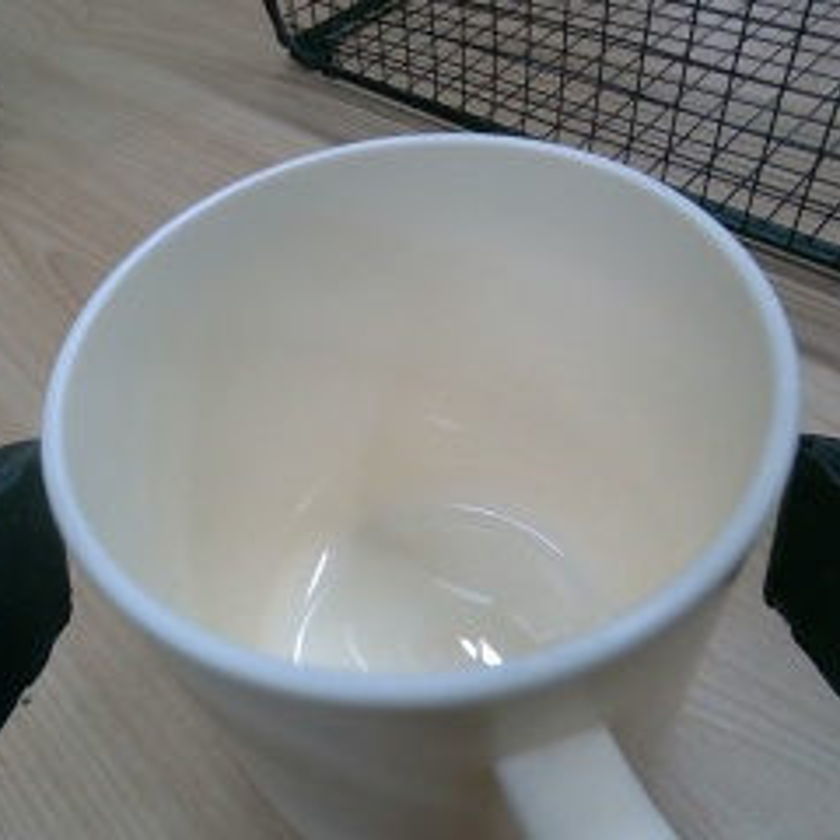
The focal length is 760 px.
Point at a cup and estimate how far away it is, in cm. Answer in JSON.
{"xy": [421, 400], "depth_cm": 14.3}
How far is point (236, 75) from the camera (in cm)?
33.3
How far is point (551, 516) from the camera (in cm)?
14.7
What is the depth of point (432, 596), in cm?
14.5
